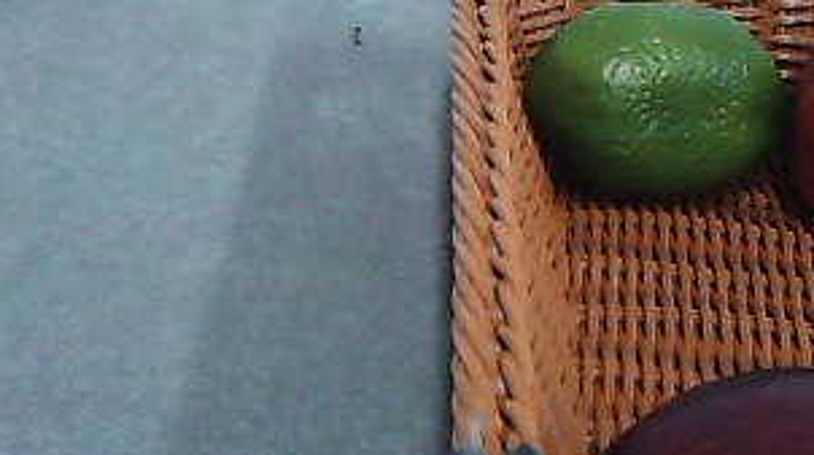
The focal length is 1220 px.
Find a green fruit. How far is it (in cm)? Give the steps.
Position in the image: (650, 98)
Edge pixels: (653, 4), (653, 197)
Apparent span = 197 - 4 = 193 px
Real span ~ 5.7 cm
Distance = focal length * real span / apparent span = 1220 * 5.7 / 193 = 36.0 cm
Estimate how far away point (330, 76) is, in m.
0.439
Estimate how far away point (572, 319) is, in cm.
32.1
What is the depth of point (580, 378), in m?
0.302
